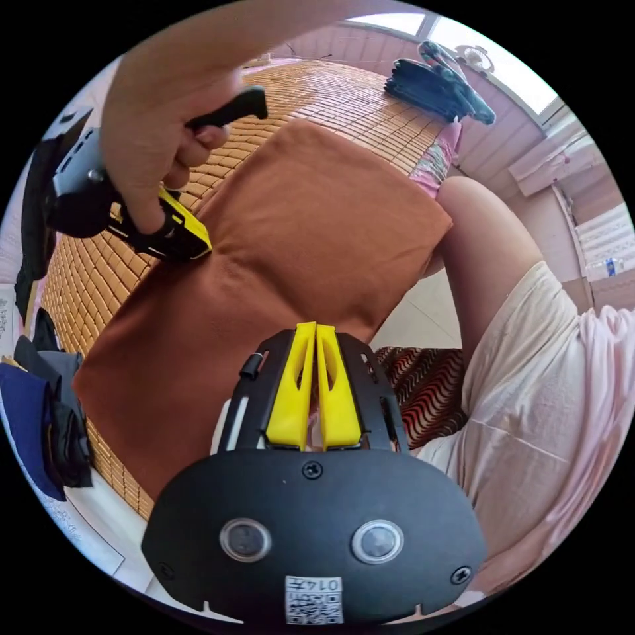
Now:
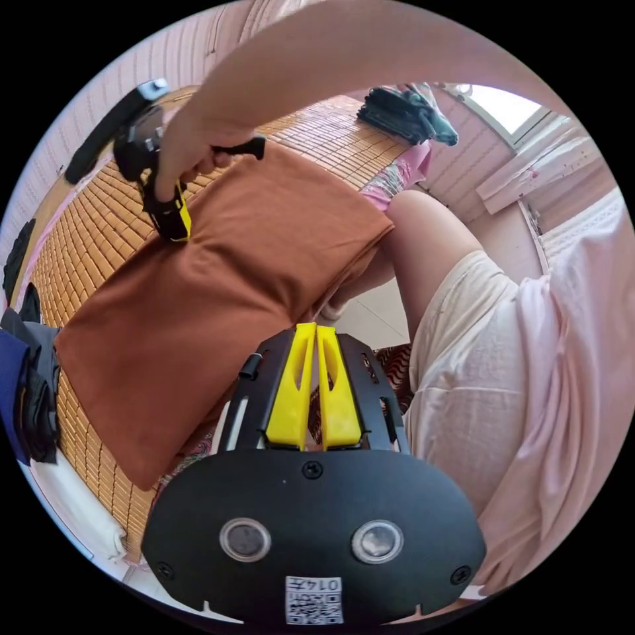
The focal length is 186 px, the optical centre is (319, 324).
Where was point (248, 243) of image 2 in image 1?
[291, 254]
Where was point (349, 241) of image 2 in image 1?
[413, 247]
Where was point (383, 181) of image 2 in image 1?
[430, 164]
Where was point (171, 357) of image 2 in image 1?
[212, 405]
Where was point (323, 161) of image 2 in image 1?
[361, 140]
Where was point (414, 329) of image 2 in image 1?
[472, 346]
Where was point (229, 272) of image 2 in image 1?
[271, 295]
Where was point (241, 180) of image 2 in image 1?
[269, 167]
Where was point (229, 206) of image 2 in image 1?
[259, 202]
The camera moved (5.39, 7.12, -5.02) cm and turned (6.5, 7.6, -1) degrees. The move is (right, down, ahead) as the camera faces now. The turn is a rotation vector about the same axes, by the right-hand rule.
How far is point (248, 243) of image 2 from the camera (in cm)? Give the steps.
Match in image 1: (291, 254)
Lens distortion: too large to triangulate
Estimated depth ≈ 28.6 cm
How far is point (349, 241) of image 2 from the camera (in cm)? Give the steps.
Match in image 1: (413, 247)
Lens distortion: too large to triangulate
Estimated depth ≈ 33.1 cm
